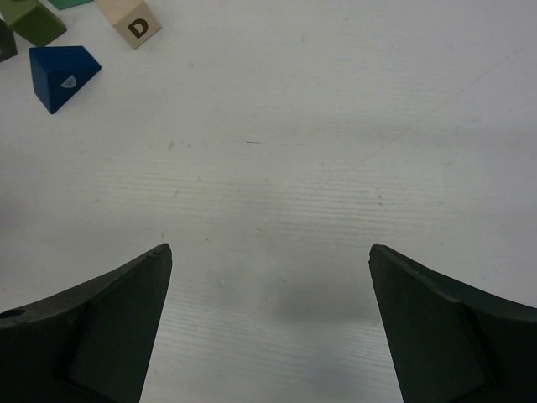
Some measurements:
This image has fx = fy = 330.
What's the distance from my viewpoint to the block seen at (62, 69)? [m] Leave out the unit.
0.247
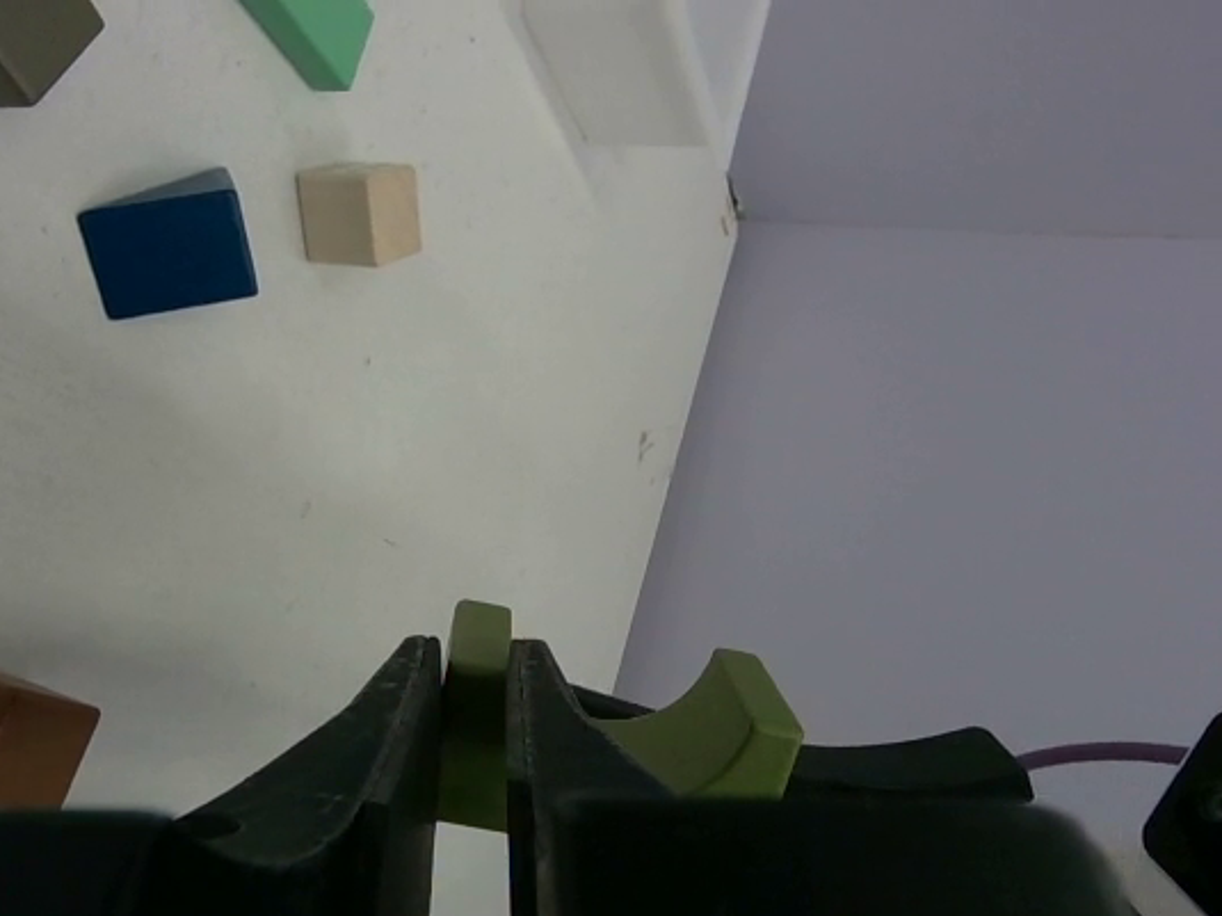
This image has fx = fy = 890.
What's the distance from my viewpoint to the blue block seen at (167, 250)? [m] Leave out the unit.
0.239
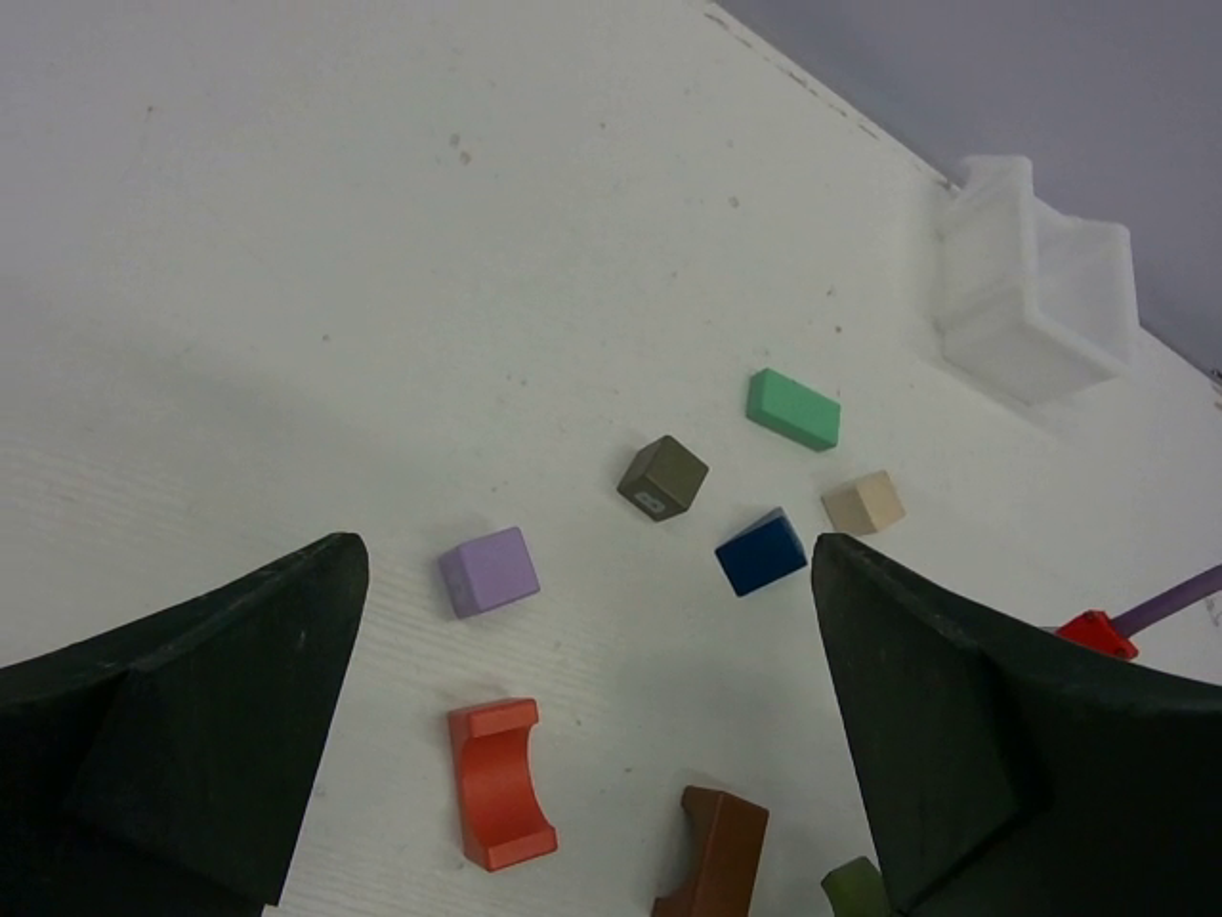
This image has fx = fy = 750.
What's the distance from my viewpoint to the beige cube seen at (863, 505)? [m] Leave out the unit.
0.424
